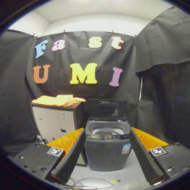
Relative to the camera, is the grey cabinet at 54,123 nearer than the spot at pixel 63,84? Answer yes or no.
Yes
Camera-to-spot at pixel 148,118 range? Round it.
Approx. 92 centimeters
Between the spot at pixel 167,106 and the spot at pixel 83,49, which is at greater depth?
The spot at pixel 83,49
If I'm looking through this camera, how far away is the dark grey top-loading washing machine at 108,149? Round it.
Approx. 58 centimeters
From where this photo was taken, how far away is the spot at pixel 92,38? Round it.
Approx. 108 centimeters
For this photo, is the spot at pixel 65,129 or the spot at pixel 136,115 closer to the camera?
The spot at pixel 65,129
